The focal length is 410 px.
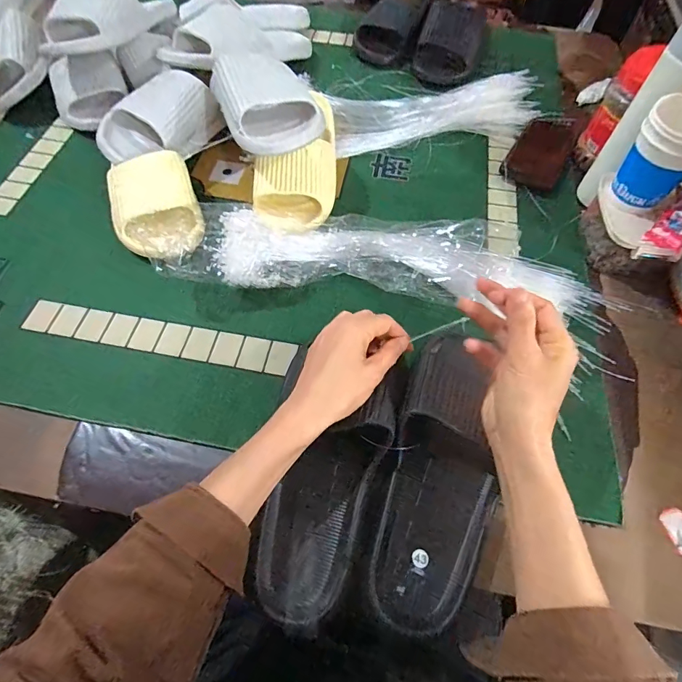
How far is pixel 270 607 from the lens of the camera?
12.12 inches

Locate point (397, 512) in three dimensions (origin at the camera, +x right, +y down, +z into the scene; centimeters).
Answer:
(4.8, 14.8, 35.1)

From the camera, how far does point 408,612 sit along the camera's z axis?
32.1 centimetres

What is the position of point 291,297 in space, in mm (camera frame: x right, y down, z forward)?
(-59, -51, 481)

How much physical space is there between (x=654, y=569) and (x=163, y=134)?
0.712 metres

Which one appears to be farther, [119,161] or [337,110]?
[337,110]

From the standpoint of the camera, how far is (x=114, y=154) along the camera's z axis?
52.2 cm

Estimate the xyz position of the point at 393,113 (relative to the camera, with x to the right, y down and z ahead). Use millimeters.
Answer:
(82, -353, 633)

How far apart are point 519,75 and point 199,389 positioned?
0.701 metres

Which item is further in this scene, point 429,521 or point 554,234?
point 554,234

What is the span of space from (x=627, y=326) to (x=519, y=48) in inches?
24.35

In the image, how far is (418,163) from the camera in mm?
608

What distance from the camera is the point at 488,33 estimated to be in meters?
0.800

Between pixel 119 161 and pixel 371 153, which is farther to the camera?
pixel 371 153

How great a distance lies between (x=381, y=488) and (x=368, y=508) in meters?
0.020

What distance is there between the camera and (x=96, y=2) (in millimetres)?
617

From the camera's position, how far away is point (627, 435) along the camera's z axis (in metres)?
0.410

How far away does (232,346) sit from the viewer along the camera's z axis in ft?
1.481

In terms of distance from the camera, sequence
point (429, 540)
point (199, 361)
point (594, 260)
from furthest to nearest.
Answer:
point (594, 260) > point (199, 361) > point (429, 540)

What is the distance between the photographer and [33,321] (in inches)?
18.26

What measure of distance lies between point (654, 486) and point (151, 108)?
0.721 meters

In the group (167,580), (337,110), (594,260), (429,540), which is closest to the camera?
(167,580)

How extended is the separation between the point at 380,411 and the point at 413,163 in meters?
0.423
